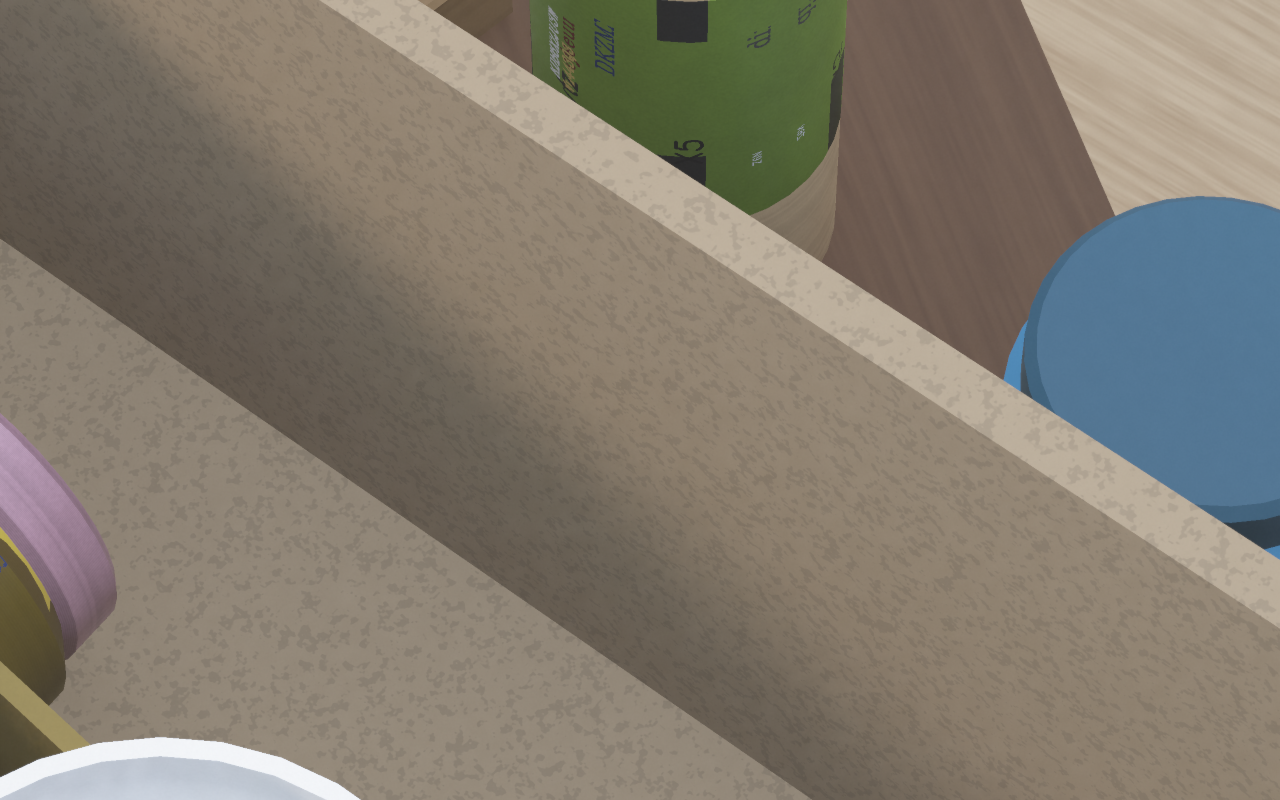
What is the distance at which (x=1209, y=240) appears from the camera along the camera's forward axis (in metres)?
0.874

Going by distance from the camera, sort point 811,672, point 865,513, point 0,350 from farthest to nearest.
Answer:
1. point 0,350
2. point 811,672
3. point 865,513

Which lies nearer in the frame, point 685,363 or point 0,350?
point 685,363

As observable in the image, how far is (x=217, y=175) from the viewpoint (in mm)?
930

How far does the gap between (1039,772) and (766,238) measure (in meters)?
0.119

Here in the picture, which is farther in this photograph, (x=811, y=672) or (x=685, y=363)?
(x=811, y=672)

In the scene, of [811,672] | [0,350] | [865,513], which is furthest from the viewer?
[0,350]

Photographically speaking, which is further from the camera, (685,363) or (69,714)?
(69,714)

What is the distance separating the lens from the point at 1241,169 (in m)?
2.097

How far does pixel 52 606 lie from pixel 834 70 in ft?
0.591

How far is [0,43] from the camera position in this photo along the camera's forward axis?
952mm

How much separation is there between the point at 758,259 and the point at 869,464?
0.138 ft

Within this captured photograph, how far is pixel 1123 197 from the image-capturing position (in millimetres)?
2090

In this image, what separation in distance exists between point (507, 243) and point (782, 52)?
9.2 centimetres

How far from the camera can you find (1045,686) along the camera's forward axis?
859 mm

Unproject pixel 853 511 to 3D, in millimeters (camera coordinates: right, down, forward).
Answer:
(36, 19, 858)

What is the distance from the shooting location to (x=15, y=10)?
3.071 feet

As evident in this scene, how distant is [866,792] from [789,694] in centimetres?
2.5

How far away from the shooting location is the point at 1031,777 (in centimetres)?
88.9

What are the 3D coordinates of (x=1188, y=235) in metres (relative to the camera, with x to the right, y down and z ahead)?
(0.094, -0.028, 0.874)

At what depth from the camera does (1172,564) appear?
79.7cm

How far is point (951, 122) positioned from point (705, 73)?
0.117 m

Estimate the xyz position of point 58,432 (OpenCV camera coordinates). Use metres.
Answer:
(-0.114, 0.006, 1.001)
